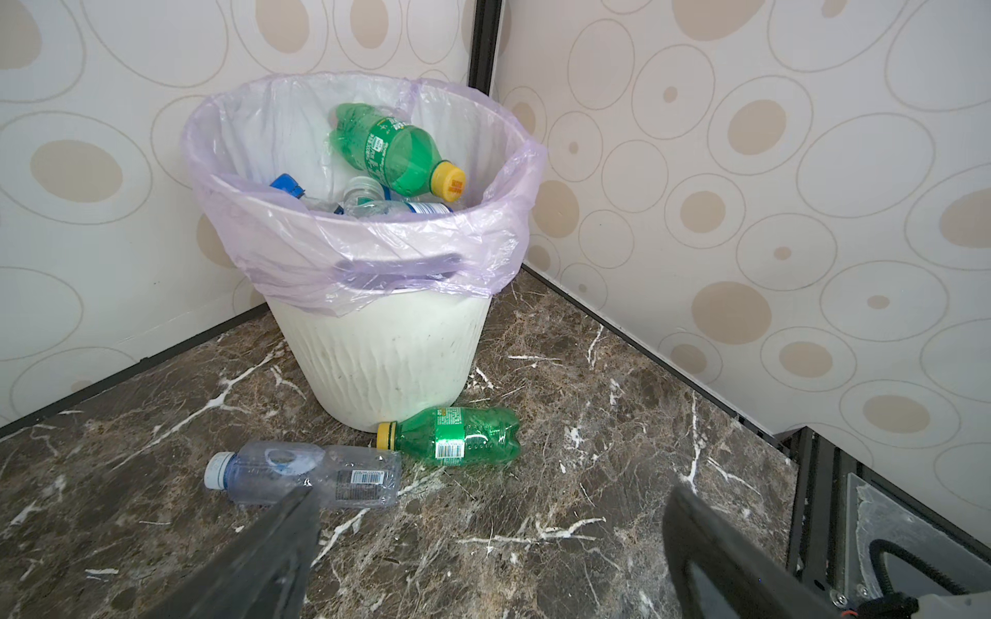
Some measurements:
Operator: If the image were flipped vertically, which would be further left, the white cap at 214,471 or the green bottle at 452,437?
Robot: the white cap
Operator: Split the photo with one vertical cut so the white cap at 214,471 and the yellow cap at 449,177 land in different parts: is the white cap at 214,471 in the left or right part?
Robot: left
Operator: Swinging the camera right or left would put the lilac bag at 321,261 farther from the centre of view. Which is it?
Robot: right
